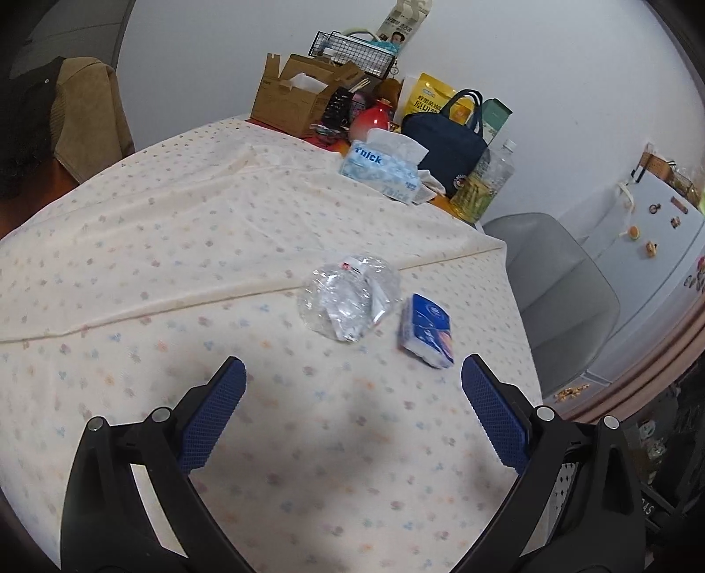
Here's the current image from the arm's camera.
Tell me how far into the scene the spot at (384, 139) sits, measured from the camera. 424 mm
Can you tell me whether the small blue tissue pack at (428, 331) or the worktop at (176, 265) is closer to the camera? the worktop
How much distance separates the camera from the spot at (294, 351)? 200 mm
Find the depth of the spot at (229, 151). 336 mm
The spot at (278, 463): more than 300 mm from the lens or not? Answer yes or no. no
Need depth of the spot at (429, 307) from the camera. 272 mm
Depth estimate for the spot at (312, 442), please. 157 mm
